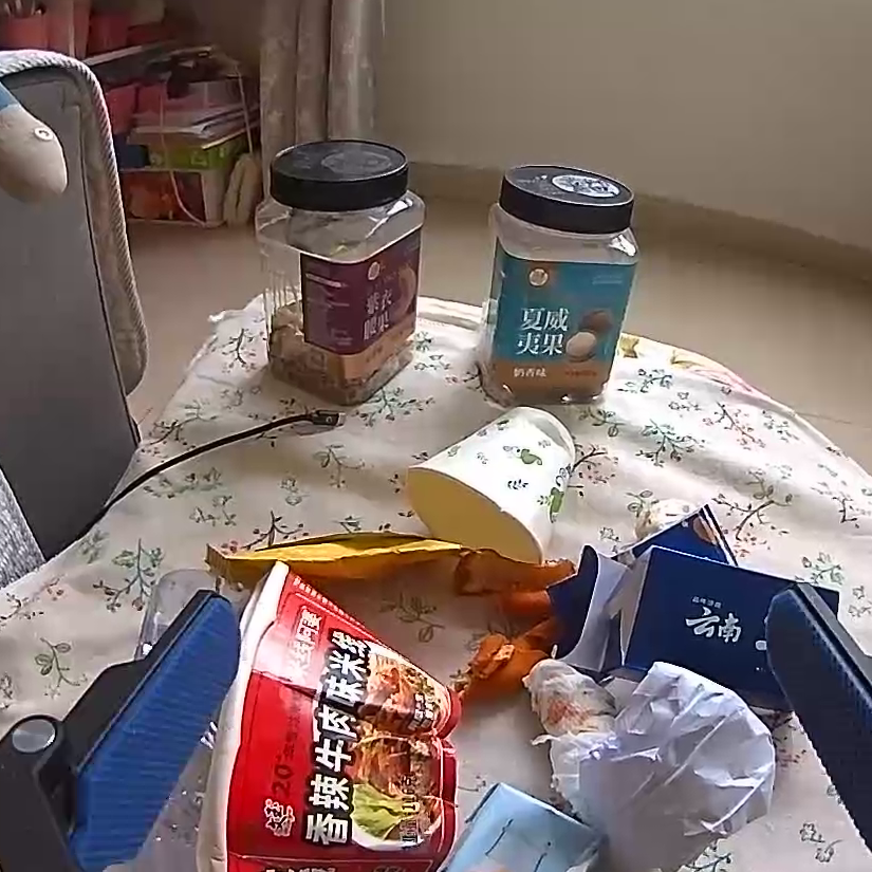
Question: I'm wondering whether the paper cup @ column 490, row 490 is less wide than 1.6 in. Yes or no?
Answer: No

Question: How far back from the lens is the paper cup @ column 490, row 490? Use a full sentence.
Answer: The paper cup @ column 490, row 490 lies at roughly 336 mm from the camera.

